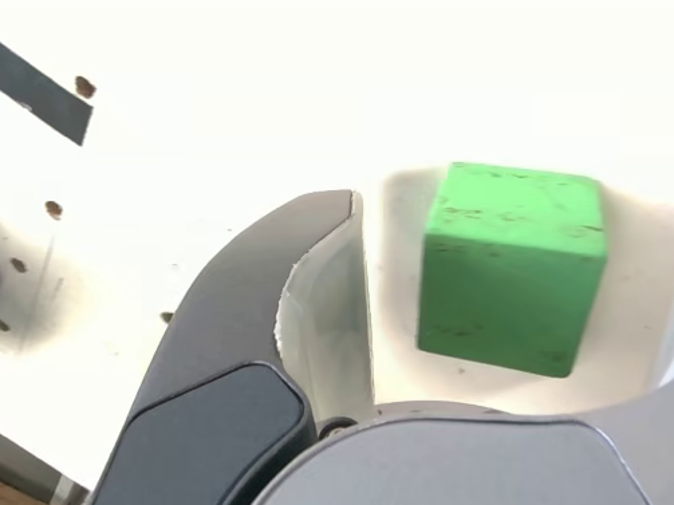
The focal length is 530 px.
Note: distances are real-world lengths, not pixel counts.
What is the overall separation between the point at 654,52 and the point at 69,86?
0.181 metres

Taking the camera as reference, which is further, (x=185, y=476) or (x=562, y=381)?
(x=562, y=381)

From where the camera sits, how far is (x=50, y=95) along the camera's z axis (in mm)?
189

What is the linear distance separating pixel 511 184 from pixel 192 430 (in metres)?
0.106

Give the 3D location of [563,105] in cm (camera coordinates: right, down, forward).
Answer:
(5.9, -3.8, 13.3)

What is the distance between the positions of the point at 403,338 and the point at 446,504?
5.81 inches

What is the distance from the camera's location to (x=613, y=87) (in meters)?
0.127

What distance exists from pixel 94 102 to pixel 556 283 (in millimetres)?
162

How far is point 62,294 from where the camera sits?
0.836 feet

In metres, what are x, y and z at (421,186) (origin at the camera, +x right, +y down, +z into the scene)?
(0.026, -0.020, 0.160)

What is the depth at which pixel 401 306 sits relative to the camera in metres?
0.189

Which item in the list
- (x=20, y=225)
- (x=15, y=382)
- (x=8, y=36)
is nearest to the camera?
(x=8, y=36)

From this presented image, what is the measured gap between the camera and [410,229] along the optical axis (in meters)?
0.170

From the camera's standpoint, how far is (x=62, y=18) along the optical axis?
16.9 centimetres

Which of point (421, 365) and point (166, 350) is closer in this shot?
point (166, 350)

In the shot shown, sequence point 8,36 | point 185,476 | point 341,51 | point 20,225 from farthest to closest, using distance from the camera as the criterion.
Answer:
point 20,225 → point 8,36 → point 341,51 → point 185,476

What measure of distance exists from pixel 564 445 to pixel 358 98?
11.8 cm

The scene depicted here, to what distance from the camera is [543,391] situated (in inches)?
7.51

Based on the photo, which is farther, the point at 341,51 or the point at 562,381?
the point at 562,381

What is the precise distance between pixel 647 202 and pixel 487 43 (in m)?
0.062

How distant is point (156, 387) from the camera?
0.239 feet

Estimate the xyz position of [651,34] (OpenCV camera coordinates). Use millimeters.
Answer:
(74, -51, 118)

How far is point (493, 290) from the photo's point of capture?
0.410ft
